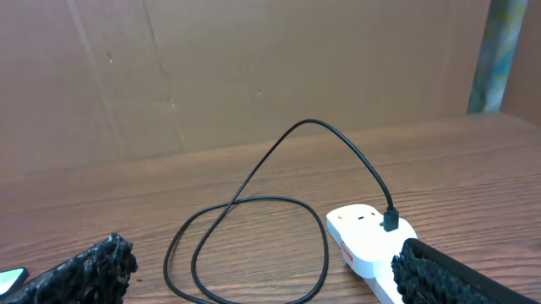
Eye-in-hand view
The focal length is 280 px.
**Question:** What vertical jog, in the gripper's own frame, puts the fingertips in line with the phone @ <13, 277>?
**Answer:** Down by 0.214 meters

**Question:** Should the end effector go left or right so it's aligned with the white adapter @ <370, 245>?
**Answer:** Right

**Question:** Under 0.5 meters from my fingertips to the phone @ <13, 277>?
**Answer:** Yes

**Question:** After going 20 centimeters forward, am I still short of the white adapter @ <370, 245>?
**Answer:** No

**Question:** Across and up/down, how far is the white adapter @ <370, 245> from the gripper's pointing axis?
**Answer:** Right by 0.097 meters; down by 0.119 meters

